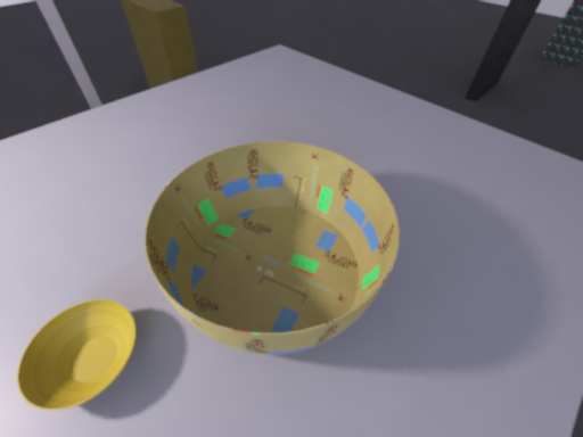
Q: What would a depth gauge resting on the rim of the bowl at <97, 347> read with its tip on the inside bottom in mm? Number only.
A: 25
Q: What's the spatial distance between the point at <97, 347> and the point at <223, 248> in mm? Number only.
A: 141
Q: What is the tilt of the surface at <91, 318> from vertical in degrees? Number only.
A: 45
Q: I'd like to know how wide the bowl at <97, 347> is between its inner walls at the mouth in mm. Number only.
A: 81
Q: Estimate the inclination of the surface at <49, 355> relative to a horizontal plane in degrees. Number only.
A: 43
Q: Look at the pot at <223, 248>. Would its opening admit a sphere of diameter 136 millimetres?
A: yes
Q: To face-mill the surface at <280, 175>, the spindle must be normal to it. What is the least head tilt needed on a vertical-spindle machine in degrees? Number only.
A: 79
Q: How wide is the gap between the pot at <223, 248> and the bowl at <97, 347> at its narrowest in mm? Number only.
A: 38
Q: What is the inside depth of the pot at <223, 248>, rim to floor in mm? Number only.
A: 84
